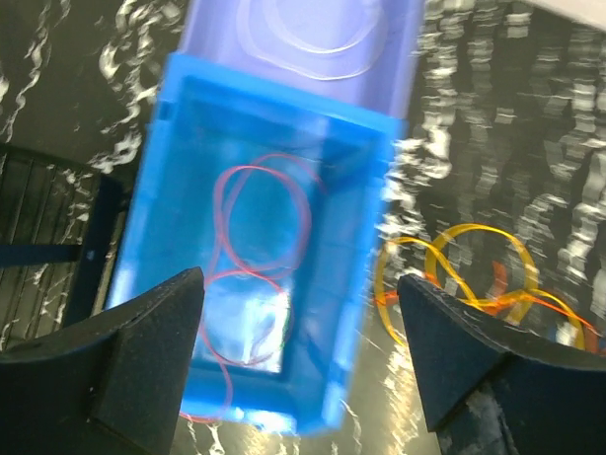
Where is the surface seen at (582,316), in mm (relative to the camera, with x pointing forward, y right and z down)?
(407, 303, 96)

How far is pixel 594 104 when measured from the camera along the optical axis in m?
0.418

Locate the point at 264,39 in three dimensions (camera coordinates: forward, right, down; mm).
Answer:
(346, -35, -168)

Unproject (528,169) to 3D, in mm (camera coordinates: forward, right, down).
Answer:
(400, 238, -61)

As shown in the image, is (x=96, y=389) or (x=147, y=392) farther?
(x=147, y=392)

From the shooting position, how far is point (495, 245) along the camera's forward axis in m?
0.390

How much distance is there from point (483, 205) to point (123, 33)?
1.218ft

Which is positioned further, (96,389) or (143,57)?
(143,57)

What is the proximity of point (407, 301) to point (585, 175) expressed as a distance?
1.298ft

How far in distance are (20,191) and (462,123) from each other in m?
0.405

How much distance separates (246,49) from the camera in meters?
0.343

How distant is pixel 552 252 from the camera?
402 mm

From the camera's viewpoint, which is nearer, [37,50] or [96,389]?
[96,389]

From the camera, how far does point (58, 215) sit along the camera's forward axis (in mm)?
315

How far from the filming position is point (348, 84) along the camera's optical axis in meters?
0.360

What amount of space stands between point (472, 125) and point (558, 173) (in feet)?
0.370

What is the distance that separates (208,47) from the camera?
1.093 ft

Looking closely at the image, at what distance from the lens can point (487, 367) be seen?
78 millimetres

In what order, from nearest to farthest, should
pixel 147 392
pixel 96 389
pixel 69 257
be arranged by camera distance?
pixel 96 389 → pixel 147 392 → pixel 69 257

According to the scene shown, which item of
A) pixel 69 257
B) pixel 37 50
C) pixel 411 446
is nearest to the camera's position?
pixel 69 257

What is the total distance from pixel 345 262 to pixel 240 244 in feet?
0.366

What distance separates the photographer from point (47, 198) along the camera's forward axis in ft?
1.032

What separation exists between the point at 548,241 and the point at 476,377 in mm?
390
